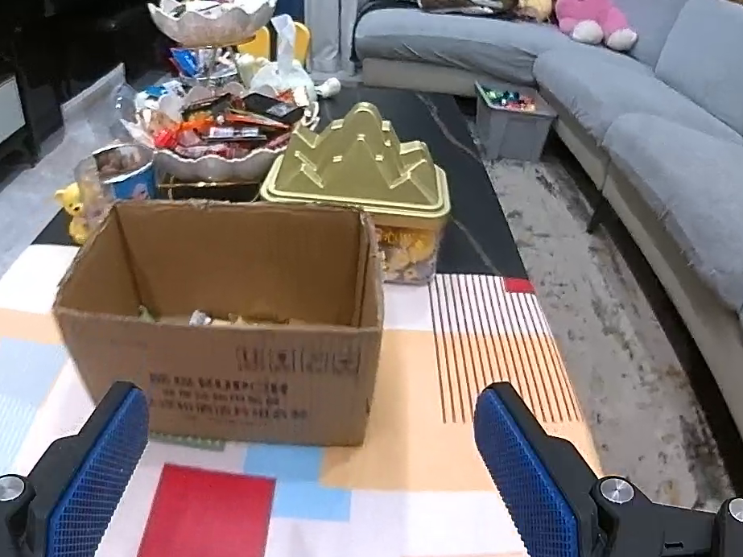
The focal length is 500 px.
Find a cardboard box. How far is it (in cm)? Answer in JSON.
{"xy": [293, 375], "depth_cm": 33.6}
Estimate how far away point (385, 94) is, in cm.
113.7
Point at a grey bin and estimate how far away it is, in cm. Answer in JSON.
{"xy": [507, 135], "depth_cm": 171.4}
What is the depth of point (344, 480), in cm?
37.7
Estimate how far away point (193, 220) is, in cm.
43.8
